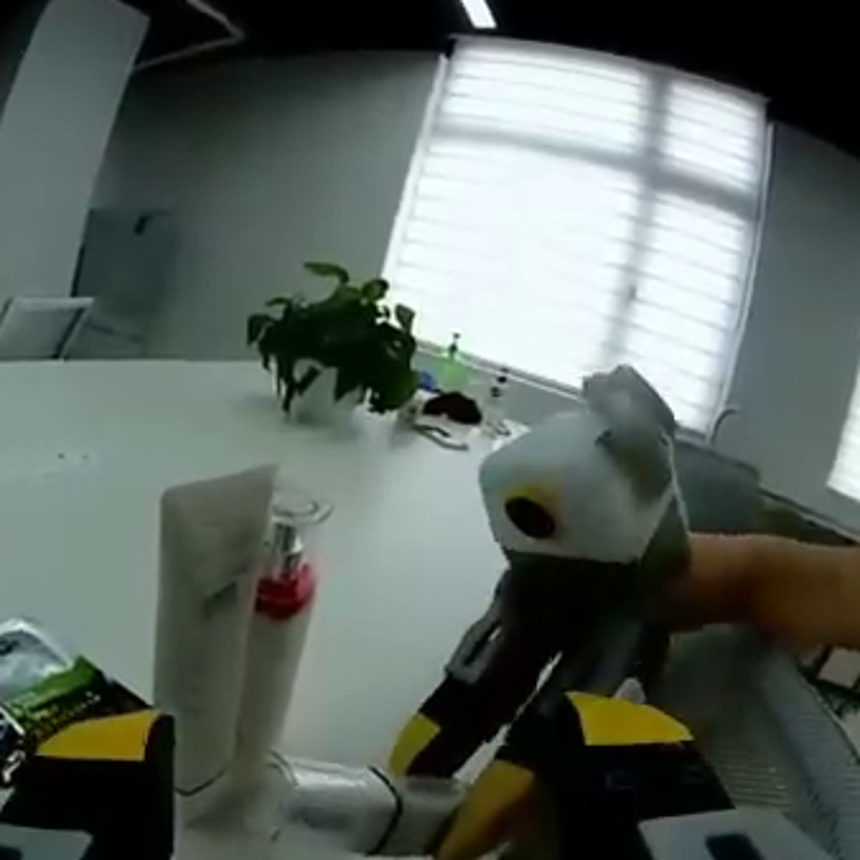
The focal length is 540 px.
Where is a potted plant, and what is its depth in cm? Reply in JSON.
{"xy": [339, 352], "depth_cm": 105.2}
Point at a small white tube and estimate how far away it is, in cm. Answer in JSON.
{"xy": [215, 522], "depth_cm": 17.8}
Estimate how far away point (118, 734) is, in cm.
8.7
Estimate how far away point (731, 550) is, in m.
0.212
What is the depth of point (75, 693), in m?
0.271
